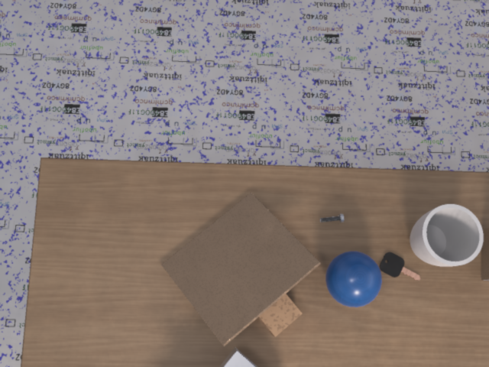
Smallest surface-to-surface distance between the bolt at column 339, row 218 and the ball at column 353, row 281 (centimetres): 4 cm
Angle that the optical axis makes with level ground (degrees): 78 degrees
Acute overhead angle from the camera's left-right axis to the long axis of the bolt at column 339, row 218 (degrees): 6 degrees
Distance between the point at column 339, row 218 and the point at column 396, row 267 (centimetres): 9 cm
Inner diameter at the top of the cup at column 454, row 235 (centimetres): 6 cm
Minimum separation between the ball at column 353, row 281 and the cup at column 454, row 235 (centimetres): 5 cm
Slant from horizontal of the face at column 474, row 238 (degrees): 89 degrees
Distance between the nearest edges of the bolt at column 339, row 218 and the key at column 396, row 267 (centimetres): 7 cm
